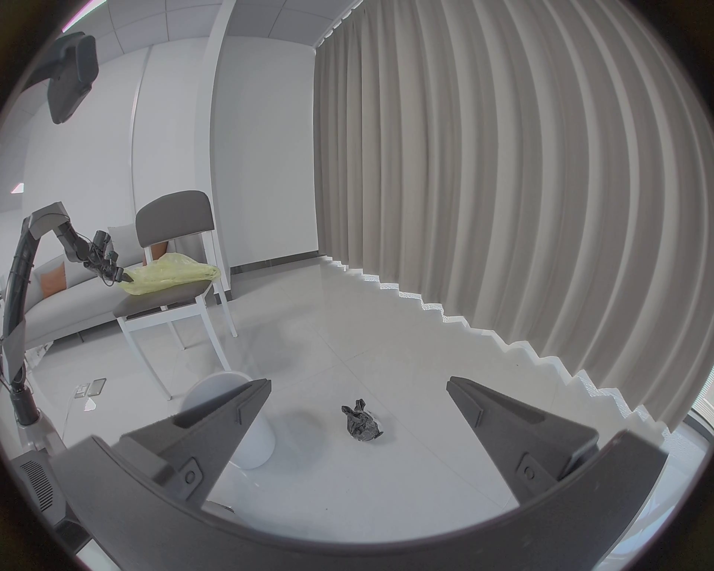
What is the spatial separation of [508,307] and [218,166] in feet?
8.868

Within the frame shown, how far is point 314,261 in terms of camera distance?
2.413 m

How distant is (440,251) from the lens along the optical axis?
111.3 cm

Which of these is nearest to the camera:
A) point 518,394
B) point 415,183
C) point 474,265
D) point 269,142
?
point 518,394

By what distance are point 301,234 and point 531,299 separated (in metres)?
2.332

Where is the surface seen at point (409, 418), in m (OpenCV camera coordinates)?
(0.181, 0.452, 0.564)

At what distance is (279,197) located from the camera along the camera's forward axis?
203.1 centimetres

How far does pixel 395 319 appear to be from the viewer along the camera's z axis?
1152 millimetres

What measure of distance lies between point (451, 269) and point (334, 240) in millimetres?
1428

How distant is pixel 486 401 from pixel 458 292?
3.688 ft

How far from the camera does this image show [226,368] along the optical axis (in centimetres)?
64.7

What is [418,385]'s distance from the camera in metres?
0.694

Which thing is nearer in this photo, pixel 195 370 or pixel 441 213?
pixel 195 370

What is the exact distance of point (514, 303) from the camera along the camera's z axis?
768 millimetres

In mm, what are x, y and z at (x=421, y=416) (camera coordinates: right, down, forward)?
(222, 451, 568)

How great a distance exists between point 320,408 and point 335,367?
0.694ft

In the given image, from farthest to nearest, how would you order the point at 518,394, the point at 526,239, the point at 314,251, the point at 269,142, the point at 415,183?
1. the point at 314,251
2. the point at 269,142
3. the point at 415,183
4. the point at 526,239
5. the point at 518,394

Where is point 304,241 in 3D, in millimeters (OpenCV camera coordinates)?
(-677, -566, 2374)

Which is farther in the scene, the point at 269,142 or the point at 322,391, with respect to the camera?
the point at 269,142

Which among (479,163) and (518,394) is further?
(479,163)

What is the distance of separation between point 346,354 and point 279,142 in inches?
92.71

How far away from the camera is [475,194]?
828mm

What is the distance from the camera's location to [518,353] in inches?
30.47
